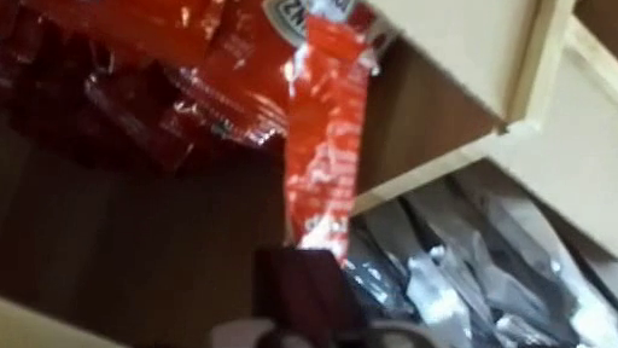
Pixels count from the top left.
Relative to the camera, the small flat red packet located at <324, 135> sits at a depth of 198 millimeters.
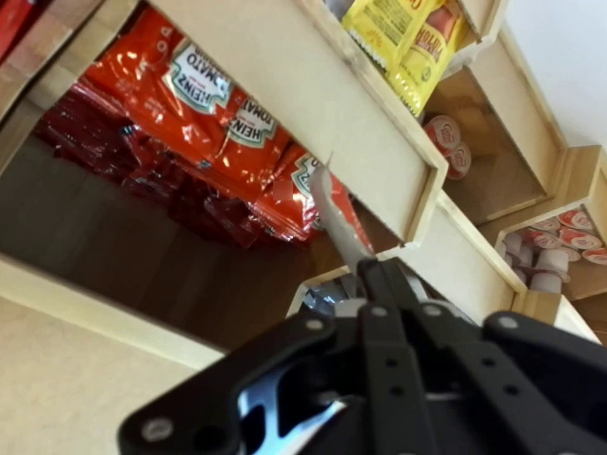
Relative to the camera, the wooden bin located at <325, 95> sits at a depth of 179 millimeters.
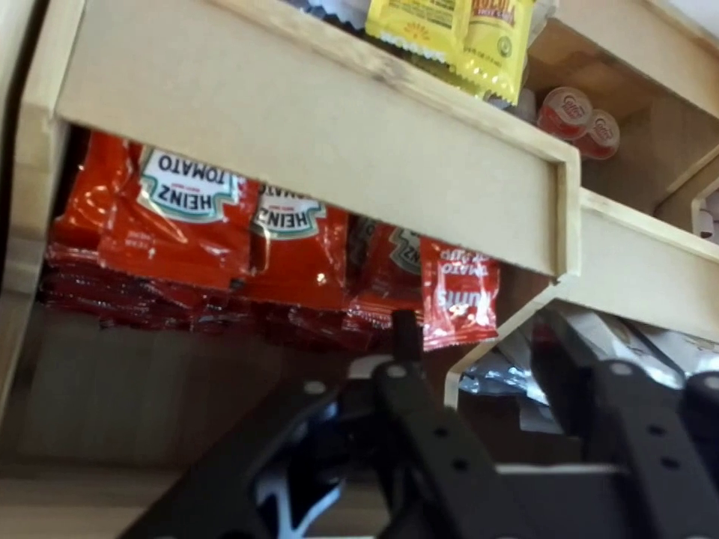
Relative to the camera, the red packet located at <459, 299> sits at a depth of 185 millimeters.
